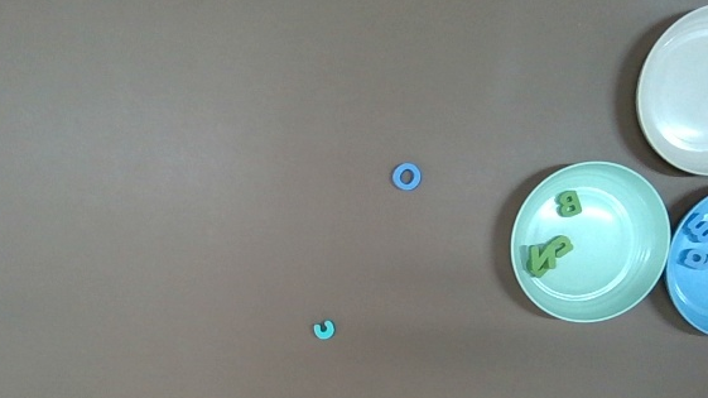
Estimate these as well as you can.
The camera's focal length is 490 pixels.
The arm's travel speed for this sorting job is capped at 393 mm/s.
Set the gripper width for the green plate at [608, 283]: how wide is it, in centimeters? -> ~19.5 cm
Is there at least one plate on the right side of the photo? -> Yes, there is
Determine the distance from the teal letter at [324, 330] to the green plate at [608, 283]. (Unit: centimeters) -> ~37.0 cm
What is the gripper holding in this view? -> Nothing visible
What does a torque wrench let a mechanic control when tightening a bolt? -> It lets the mechanic control how much turning force is applied to the bolt.
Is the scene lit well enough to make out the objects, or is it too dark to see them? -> Lit well enough to see
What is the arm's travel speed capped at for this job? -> The arm's travel speed is capped at 393 mm/s.
